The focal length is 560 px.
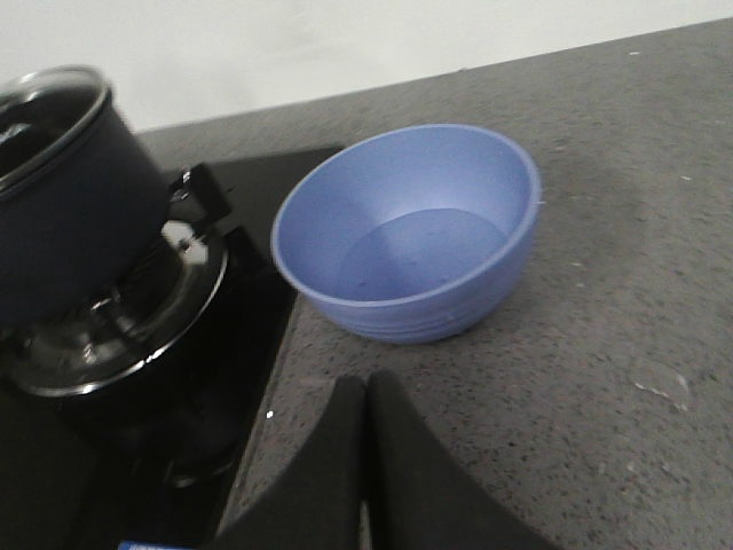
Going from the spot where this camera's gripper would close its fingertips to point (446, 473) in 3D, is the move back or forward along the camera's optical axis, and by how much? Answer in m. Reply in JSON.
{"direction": "back", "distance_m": 0.041}

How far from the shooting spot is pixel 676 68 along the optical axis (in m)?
0.44

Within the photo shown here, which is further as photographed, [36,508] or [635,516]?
[36,508]

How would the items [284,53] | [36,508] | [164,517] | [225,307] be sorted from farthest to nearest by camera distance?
[284,53] > [225,307] > [36,508] > [164,517]

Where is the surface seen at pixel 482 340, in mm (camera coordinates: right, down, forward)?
(63, 44, 314)

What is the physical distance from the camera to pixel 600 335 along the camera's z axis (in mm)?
296

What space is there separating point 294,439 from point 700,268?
0.784 ft

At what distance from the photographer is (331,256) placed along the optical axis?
0.36m

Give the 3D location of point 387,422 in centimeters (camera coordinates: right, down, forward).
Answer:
(0.3, 2.6, 9.1)

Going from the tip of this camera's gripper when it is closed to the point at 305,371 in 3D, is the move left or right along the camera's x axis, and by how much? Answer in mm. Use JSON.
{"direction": "left", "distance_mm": 40}

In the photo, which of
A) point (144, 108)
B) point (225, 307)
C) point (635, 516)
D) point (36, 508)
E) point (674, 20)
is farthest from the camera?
point (144, 108)

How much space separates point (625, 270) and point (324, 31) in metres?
0.37

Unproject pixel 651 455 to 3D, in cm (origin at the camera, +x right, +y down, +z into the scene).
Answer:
(12.3, 8.4, 24.8)

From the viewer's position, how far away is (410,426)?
0.09 m

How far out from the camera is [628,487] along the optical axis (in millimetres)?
242

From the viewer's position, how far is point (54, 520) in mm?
307

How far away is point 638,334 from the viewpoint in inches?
11.44

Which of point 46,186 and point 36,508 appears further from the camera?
point 36,508

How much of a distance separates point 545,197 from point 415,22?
0.24m

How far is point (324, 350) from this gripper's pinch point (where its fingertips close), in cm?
23.0

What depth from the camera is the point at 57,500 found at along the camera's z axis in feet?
1.04

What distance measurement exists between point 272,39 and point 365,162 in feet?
0.85

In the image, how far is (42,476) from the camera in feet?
1.09

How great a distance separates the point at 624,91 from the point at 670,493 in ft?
1.04

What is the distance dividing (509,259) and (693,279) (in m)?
0.12

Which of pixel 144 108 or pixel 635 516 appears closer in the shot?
pixel 635 516

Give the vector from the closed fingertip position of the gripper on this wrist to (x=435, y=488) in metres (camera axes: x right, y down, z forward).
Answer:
(0.008, -0.003, -0.045)
